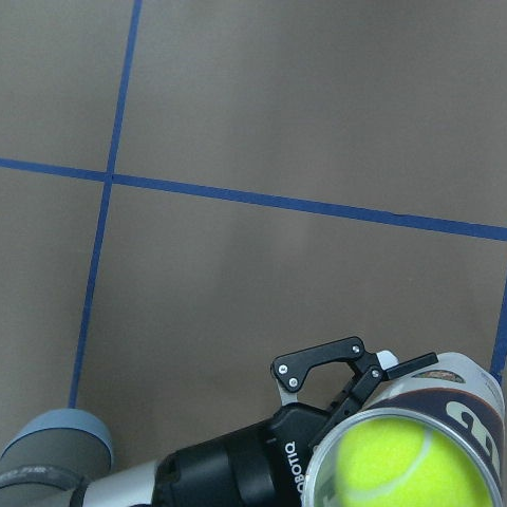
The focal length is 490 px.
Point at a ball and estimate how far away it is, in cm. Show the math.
Pixel: (383, 448)
Edges: (336, 462), (471, 462)
Apparent span = 471 - 336 = 135 px
Physical span ~ 5.3 cm
Depth = focal length * physical span / apparent span = 490 * 5.3 / 135 = 19.2 cm
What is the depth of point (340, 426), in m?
0.204
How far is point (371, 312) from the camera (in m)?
0.404
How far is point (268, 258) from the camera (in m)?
0.439
